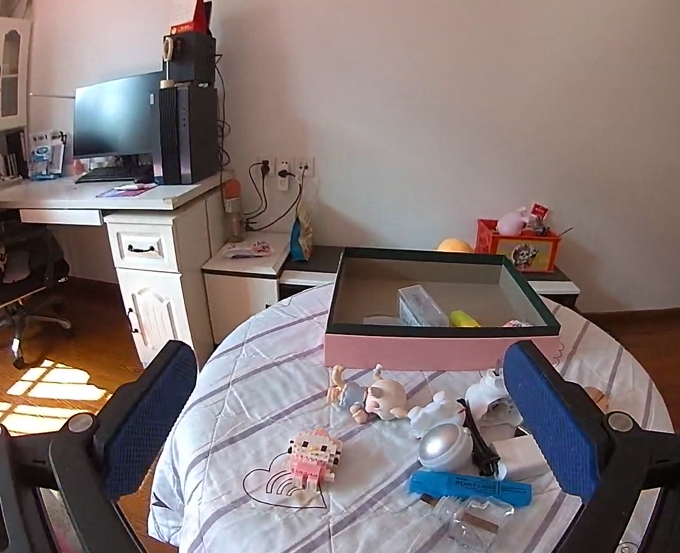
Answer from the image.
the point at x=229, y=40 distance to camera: 132.9 cm
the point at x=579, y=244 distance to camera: 156.9 cm
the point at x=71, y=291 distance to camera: 189.2 cm
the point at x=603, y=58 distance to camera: 119.5 cm
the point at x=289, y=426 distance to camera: 33.4 cm
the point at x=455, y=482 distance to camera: 25.8 cm
